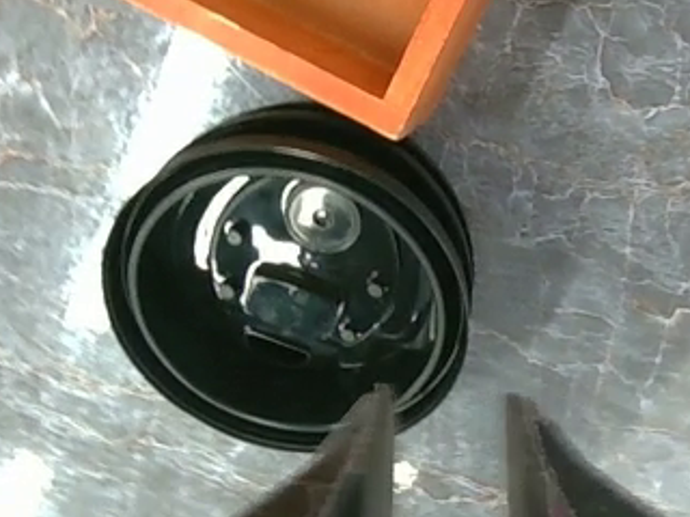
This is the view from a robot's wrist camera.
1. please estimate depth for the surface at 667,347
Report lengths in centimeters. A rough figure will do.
Maybe 24 cm.
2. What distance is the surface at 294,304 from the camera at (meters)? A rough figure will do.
The camera is 0.23 m from the surface at 294,304.
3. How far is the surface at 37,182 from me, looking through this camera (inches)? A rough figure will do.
It's roughly 11 in from the lens.
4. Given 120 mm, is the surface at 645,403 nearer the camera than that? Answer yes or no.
no
